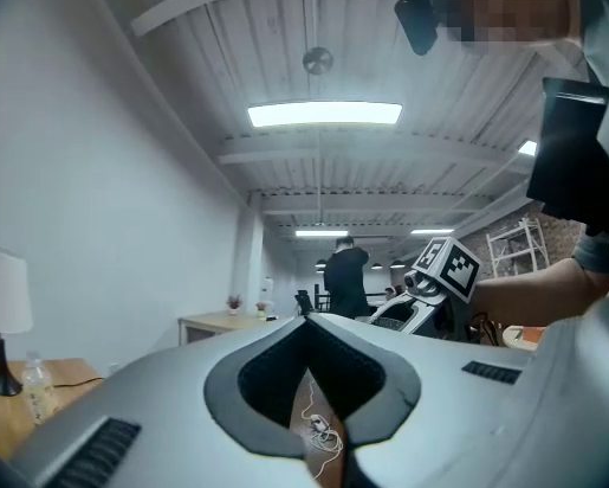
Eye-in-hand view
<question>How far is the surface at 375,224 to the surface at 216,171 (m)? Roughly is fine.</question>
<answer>3.9 m</answer>
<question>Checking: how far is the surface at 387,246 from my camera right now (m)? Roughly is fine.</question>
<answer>4.7 m</answer>
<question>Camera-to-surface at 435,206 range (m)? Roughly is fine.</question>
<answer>3.1 m</answer>
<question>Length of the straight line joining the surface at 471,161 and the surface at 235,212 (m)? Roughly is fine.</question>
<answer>3.7 m</answer>
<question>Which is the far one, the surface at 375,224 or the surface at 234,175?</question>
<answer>The surface at 375,224</answer>
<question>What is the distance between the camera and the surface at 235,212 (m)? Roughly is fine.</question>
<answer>2.9 m</answer>
